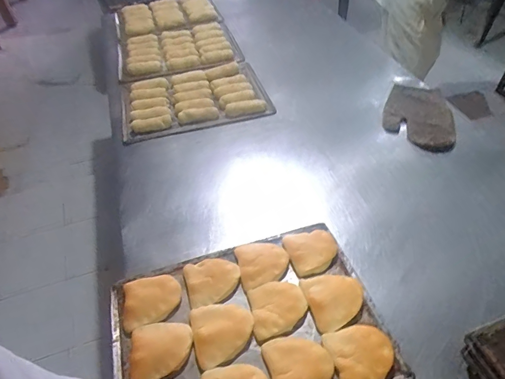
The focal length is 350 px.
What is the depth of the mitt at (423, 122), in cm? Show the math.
Edges: (381, 122), (454, 122)
Real size ≈ 20.9 cm
Size in pixels = 454 - 381 = 73 px
Depth = focal length * real size / size in pixels = 350 * 20.9 / 73 = 100.2 cm
